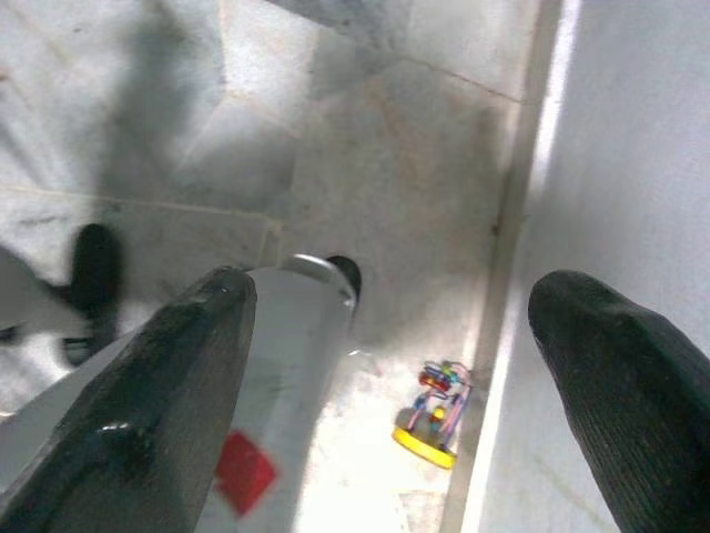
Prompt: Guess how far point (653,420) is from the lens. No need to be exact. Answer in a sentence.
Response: The depth of point (653,420) is 6 centimetres.

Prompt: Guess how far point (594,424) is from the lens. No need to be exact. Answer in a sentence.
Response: The depth of point (594,424) is 8 centimetres.

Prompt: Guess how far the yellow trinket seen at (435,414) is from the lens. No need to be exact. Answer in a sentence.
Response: The depth of the yellow trinket seen at (435,414) is 61 centimetres.

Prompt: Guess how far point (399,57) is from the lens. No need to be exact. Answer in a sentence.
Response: The depth of point (399,57) is 61 centimetres.

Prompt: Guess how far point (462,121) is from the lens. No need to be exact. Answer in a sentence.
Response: The depth of point (462,121) is 61 centimetres.

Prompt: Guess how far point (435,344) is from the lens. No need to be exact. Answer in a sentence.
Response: The depth of point (435,344) is 62 centimetres.

